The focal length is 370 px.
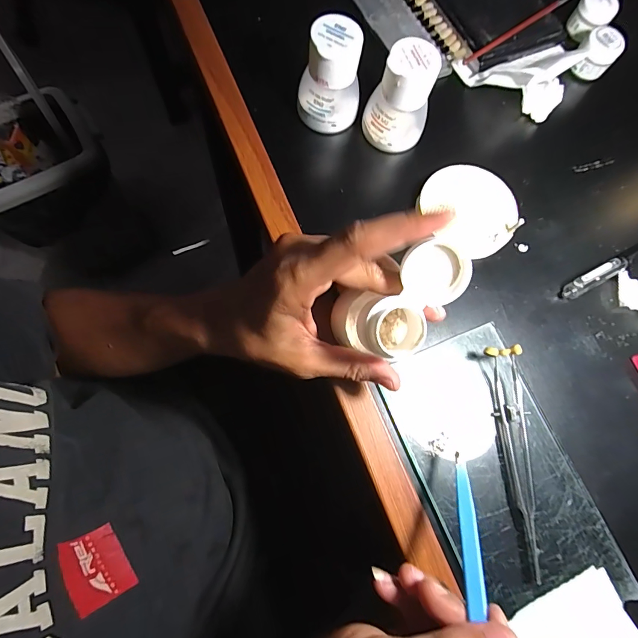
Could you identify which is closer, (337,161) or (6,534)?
(6,534)

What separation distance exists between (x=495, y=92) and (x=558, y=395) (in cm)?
27.1

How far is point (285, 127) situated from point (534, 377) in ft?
0.957

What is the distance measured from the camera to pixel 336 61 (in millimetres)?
267

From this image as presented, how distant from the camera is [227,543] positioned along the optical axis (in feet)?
1.137

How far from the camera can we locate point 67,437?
0.288 metres

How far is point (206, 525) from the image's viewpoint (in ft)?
1.080

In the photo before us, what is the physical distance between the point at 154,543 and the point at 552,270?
38.6 cm

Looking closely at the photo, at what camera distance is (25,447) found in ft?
0.735

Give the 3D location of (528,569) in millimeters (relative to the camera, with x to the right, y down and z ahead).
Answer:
(133, 160, 227)

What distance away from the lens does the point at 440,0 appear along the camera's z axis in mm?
357

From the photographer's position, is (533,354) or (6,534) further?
(533,354)

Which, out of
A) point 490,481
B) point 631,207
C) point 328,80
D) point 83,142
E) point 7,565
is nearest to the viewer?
point 7,565

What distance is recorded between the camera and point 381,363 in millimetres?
222

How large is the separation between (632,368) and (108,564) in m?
0.415

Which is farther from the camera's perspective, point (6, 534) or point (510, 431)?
point (510, 431)

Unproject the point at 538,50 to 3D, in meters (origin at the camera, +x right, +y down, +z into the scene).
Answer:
(0.201, -0.243, 0.352)

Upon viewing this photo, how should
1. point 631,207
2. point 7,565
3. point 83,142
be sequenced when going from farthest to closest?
1. point 83,142
2. point 631,207
3. point 7,565

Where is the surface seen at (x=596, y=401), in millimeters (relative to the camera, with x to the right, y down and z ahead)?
(205, 62, 271)

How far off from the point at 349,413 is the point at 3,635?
0.689ft

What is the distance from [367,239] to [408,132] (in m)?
0.191

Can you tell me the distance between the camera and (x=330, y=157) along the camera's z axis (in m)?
0.344

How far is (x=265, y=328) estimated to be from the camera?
21.8 cm
